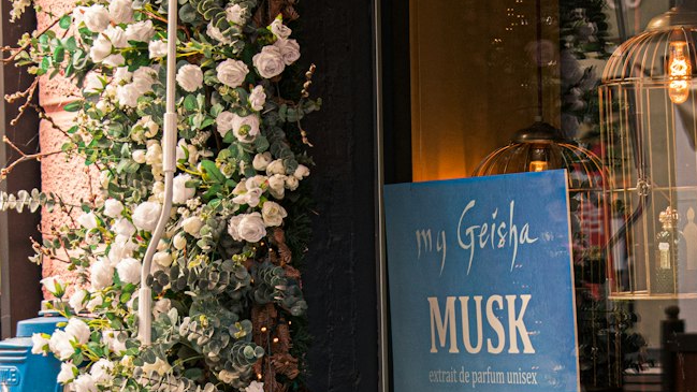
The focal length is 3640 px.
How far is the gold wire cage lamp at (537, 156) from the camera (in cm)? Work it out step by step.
Opposite edges: (481, 162), (601, 182)
True span ≈ 28.7 cm
Span in the image = sqrt((601 - 481)^2 + (182 - 162)^2) = 122 px
Depth = focal length * true span / span in the image = 3640 * 28.7 / 122 = 856.3 cm
